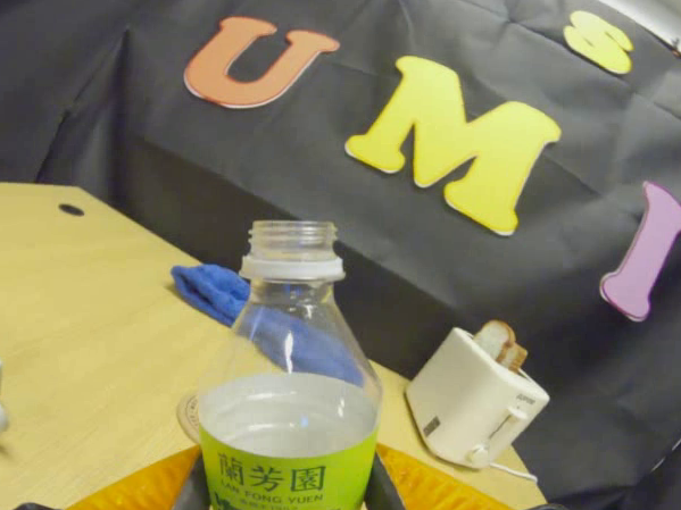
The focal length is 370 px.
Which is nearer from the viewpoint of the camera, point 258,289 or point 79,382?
point 258,289

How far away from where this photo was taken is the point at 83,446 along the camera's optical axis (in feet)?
0.585

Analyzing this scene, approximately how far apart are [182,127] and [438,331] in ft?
2.457

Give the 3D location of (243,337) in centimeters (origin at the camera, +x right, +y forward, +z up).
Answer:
(-3.0, 10.7, -2.9)

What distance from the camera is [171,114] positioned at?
763 mm

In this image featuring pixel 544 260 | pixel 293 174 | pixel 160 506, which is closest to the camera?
pixel 160 506

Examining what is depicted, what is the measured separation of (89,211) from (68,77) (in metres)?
0.518

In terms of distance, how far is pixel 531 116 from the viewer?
2.027 feet

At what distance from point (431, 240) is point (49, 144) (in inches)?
42.13

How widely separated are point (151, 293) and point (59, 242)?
8.12 inches

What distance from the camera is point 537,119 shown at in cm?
61.5

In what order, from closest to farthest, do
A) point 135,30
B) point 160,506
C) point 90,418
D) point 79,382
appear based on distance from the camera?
point 160,506 < point 90,418 < point 79,382 < point 135,30

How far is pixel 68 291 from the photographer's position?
1.183 ft

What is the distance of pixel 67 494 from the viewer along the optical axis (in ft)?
0.423

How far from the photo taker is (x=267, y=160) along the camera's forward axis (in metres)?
0.713

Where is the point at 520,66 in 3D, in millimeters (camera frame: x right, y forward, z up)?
(415, 634, 483)

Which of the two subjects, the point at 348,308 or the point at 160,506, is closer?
the point at 160,506

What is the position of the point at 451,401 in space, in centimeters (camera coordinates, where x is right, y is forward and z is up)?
(15.5, 43.3, -21.6)

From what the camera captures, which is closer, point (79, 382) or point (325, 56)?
point (79, 382)

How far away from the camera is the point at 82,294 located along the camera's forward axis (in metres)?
0.374

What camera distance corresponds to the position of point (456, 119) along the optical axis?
648mm

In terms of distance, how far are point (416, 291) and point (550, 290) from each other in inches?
10.11

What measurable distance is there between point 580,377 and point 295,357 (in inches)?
27.71
